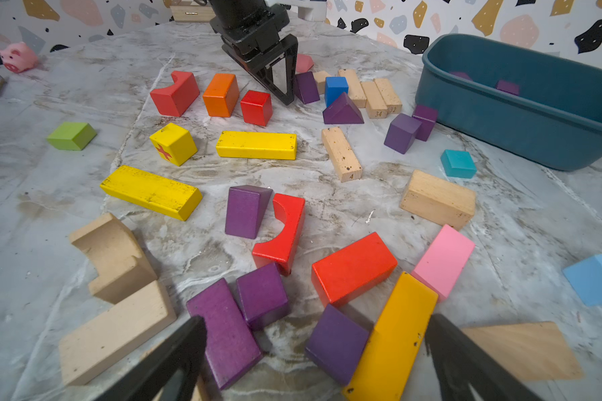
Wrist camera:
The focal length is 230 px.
Is the purple bar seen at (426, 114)'s center x pixel coordinate greater than the purple block seen at (233, 354)'s?
Answer: Yes
When the purple block seen at (233, 354) is pulled away from the purple brick seen at (336, 343), which side of the purple block seen at (233, 354) goes first, right or left?
Answer: Left
Which side border of the image, right or left, has less space between it and the purple bar?
Answer: Right
Is the pixel column number of the teal storage bin seen at (540, 133) higher than that of the image's centre column?
Answer: Yes
If the lens is focused on the purple bar, should I tell the photographer to turn the focus farther or nearer to sharpen the purple brick seen at (336, 343)?
Answer: Nearer
Viewing this photo on a small screen that starts at the top and scrolls down, which of the purple bar or the purple block seen at (233, 354) comes into view first?
Answer: The purple bar
